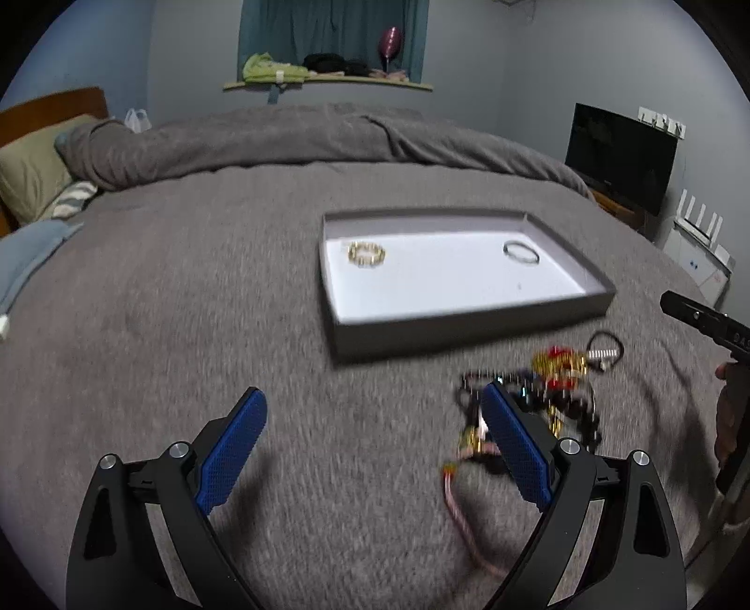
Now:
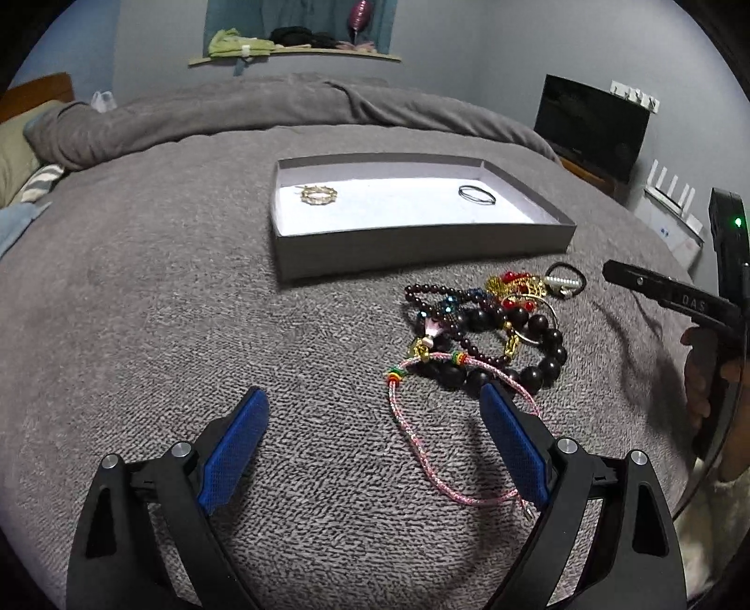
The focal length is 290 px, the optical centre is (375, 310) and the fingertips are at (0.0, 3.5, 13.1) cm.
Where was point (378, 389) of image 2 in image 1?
[434, 480]
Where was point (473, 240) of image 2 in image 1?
[520, 315]
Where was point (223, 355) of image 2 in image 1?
[284, 441]
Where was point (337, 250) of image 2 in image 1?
[391, 332]
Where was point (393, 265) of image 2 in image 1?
[444, 343]
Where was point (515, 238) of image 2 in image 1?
[559, 310]
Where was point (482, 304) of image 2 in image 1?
[529, 388]
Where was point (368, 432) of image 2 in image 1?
[424, 518]
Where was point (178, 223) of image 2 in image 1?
[221, 276]
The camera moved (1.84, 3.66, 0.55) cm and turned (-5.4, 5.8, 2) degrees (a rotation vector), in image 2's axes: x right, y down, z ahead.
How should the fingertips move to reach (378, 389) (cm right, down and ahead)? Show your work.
In image 1: (434, 480)
Lens distortion: too large to triangulate
Estimated depth: about 13.4 cm
Right of the camera: about 0.2 cm
Down from the camera: about 3.8 cm
Offset = (right, down, depth) - fingertips = (0.2, 3.8, 13.4) - (0.0, 3.5, 13.1) = (0.2, 0.3, 0.3) cm
Would the fingertips close on that exact spot? yes
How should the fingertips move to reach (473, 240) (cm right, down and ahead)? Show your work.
In image 1: (520, 315)
Lens distortion: too large to triangulate
Estimated depth: about 21.3 cm
Right of the camera: about 7.7 cm
Down from the camera: about -5.5 cm
Offset = (right, down, depth) - fingertips = (7.7, -5.5, 21.3) - (0.0, 3.5, 13.1) = (7.7, -9.0, 8.2) cm
Would the fingertips close on that exact spot? no
